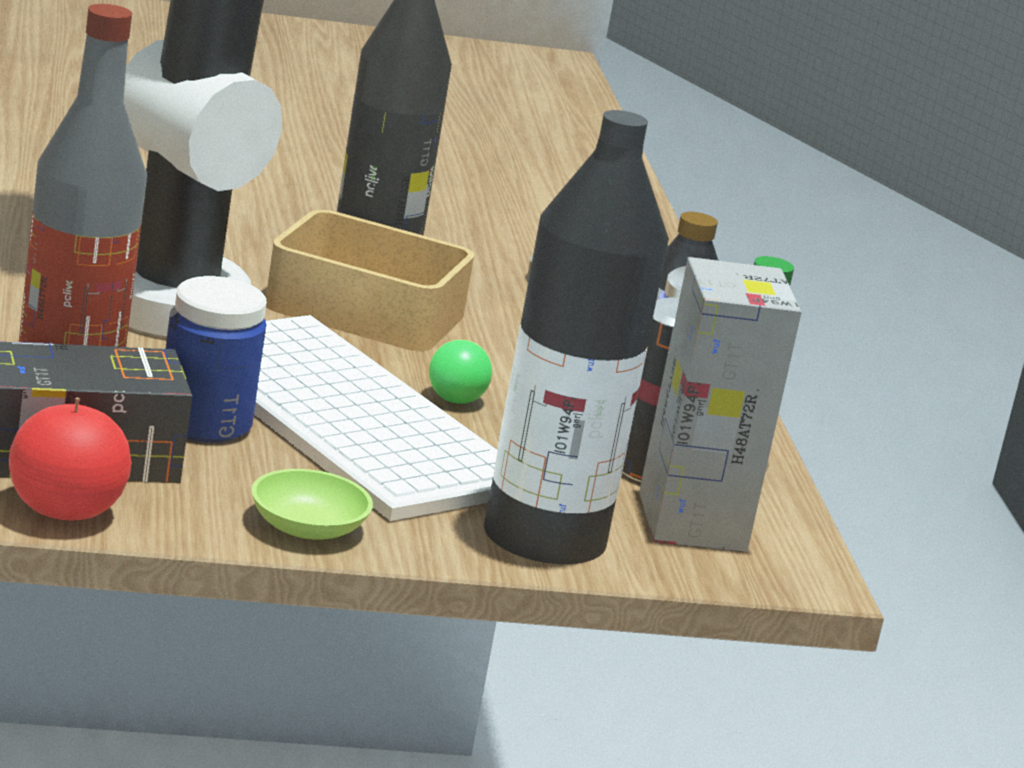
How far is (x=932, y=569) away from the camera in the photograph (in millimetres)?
4118

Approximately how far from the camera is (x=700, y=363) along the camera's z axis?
1923 mm

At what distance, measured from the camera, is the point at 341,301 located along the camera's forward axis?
2.22 m

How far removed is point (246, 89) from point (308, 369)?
8.51 inches

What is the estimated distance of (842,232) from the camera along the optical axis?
17.802 feet

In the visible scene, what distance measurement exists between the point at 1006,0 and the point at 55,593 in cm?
280.8

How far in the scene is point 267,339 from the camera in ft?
7.07

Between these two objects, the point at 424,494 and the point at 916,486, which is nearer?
the point at 424,494

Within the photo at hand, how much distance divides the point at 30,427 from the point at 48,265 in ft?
0.49

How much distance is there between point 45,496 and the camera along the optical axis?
1826 millimetres

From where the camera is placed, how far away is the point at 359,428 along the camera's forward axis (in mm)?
2030

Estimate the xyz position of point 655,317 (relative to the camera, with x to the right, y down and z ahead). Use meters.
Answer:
(0.104, -0.048, 2.017)

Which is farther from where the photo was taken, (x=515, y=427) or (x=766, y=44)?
(x=766, y=44)

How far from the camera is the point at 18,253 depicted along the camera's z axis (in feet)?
7.44

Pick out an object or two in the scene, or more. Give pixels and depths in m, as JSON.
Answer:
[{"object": "ball", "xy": [460, 371], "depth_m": 2.112}, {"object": "bowl", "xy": [311, 503], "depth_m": 1.933}]

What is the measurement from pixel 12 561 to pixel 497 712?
5.759ft

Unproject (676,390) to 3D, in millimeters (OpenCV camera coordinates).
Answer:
(116, 5, 1961)

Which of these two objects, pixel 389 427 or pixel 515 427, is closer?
pixel 515 427
